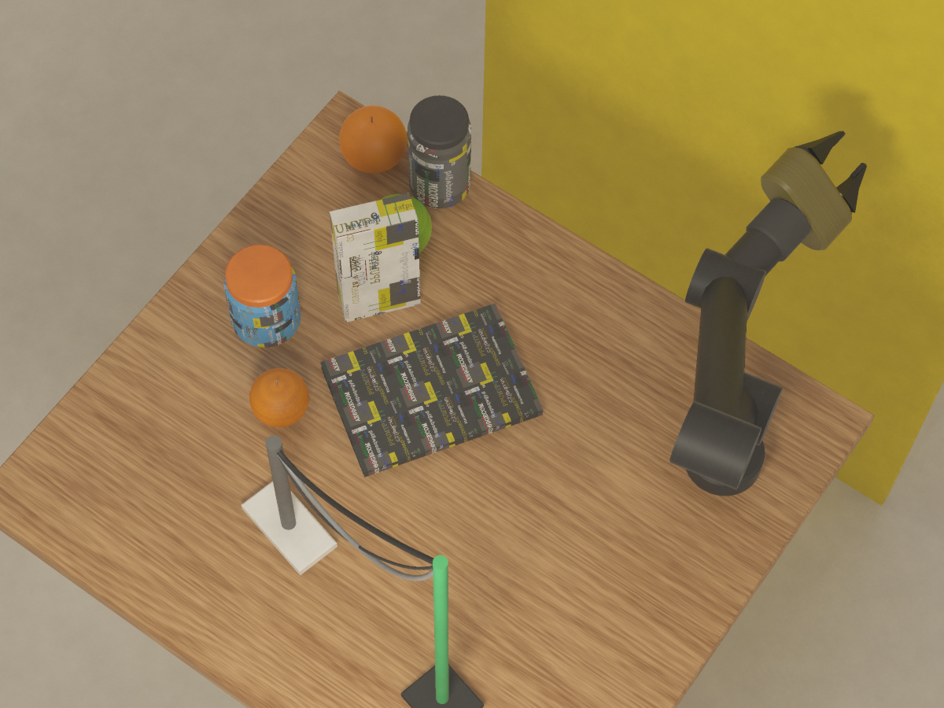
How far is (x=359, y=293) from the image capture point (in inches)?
90.53

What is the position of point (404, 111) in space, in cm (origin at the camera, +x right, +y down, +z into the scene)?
(-11.9, -43.0, 356.0)

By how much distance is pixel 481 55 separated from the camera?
3618 millimetres

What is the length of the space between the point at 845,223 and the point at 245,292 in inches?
27.46

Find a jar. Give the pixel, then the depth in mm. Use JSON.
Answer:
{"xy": [262, 296], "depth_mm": 2241}

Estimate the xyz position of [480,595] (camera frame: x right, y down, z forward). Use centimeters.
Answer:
(0.9, 26.5, 219.6)

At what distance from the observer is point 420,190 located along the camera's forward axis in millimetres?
2396

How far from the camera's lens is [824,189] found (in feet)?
7.575

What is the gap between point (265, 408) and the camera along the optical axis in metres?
2.242

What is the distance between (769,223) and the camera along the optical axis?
2.291 meters

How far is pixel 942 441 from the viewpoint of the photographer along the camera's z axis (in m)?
3.272

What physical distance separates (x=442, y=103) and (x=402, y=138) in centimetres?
10.0

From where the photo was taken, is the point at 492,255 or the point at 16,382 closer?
the point at 492,255

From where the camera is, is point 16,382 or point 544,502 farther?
point 16,382

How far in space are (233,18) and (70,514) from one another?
5.312 ft

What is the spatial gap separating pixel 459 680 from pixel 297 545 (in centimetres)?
23.6

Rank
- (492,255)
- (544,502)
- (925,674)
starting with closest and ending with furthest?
1. (544,502)
2. (492,255)
3. (925,674)

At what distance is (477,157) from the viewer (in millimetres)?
3517
